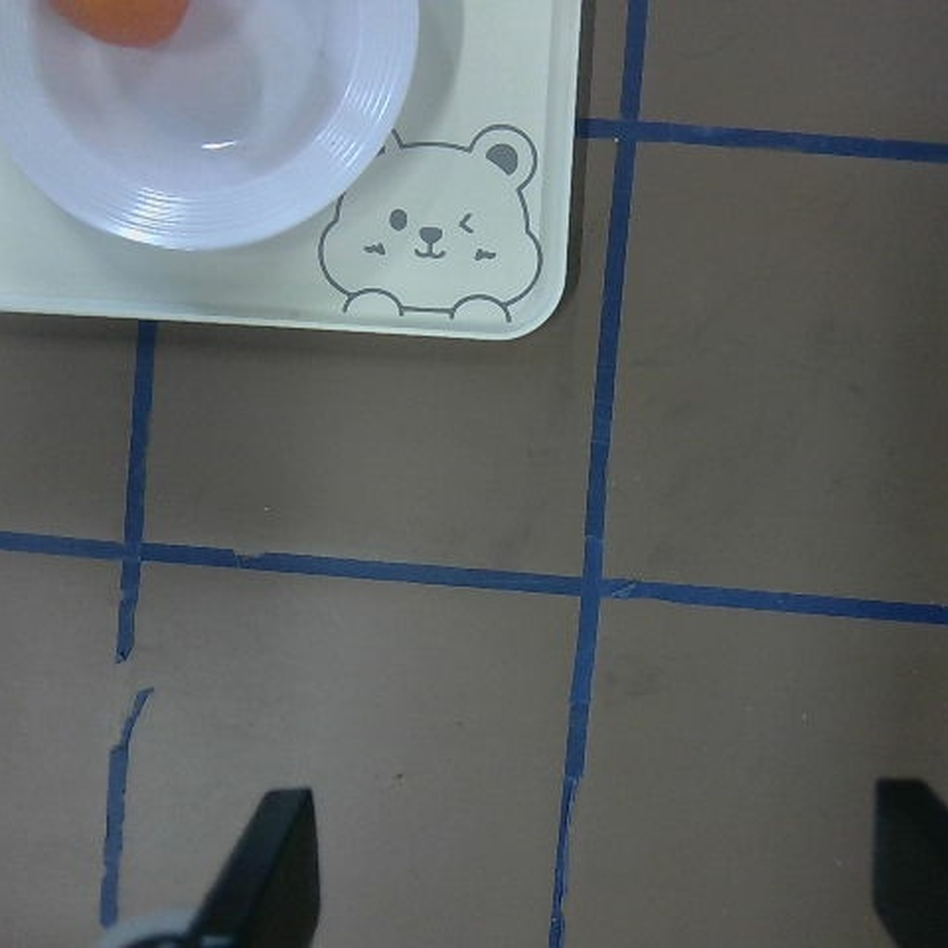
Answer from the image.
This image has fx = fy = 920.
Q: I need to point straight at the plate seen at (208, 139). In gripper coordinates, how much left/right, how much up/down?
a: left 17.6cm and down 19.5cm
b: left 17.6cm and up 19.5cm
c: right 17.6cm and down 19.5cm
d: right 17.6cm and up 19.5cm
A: b: left 17.6cm and up 19.5cm
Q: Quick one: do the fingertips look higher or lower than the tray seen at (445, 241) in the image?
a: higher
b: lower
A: b: lower
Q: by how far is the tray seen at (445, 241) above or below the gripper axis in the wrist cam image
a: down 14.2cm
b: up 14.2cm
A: b: up 14.2cm
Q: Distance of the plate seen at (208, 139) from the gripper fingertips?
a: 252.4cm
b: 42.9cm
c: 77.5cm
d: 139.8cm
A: b: 42.9cm
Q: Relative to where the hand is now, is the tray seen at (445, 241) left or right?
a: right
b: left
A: b: left
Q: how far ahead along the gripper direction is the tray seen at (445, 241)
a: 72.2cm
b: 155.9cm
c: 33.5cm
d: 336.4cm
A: c: 33.5cm
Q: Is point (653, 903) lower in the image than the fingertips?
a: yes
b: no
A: a: yes
